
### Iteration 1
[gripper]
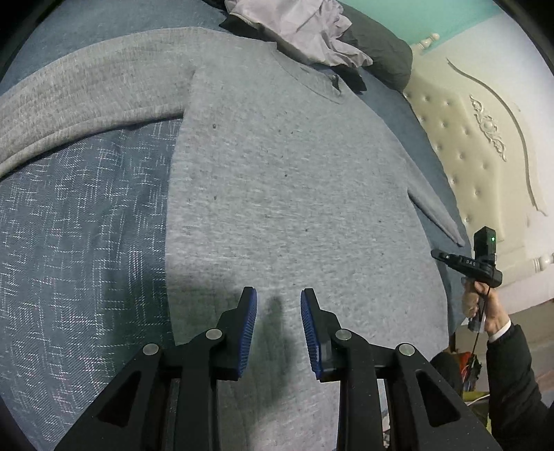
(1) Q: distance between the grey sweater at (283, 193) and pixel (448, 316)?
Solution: 20.8 in

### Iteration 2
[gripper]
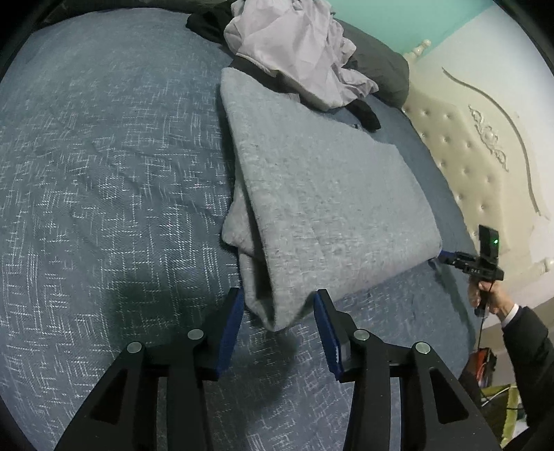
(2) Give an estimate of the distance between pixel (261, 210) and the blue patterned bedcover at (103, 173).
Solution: 4.9 in
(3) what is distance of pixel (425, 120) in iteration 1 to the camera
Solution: 32.0 in

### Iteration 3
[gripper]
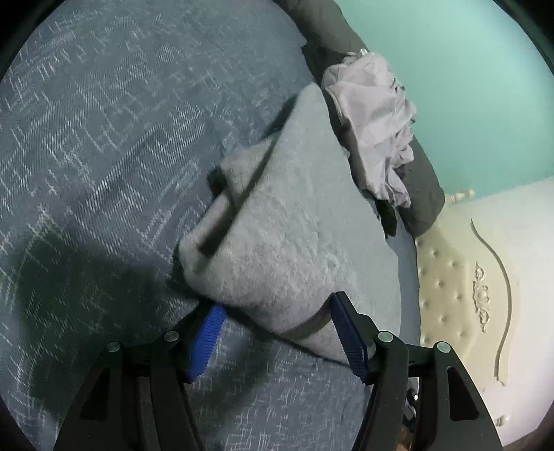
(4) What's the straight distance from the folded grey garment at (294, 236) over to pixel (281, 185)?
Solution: 0.9 in
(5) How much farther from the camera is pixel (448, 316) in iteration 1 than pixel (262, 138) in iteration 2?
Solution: 8.7 in
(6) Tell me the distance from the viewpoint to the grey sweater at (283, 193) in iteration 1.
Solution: 8.0 in

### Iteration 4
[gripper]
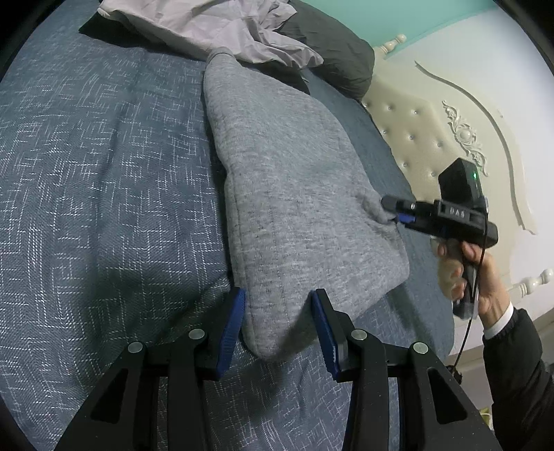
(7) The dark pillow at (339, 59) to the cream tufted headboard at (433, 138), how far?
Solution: 19.9 in
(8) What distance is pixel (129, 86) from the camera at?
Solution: 4.7 in
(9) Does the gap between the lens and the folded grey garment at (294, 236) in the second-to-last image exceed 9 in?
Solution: no
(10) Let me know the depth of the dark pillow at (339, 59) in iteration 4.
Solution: 22.9 in

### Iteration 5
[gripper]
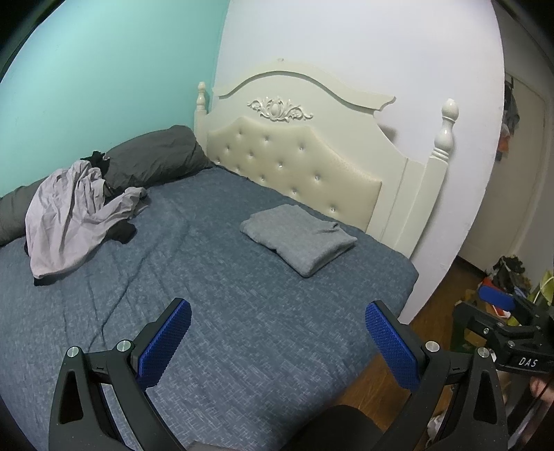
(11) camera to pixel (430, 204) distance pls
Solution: 21.3 in
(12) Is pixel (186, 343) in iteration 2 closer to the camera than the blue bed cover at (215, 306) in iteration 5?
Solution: yes
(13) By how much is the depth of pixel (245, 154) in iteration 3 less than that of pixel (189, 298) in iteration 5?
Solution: 14.5 in
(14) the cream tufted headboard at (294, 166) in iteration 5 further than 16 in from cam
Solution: yes
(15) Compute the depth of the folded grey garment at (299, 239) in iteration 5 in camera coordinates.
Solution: 24.0 in
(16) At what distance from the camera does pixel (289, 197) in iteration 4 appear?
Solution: 5.4 in
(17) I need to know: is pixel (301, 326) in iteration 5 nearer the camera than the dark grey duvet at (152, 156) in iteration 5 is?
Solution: yes
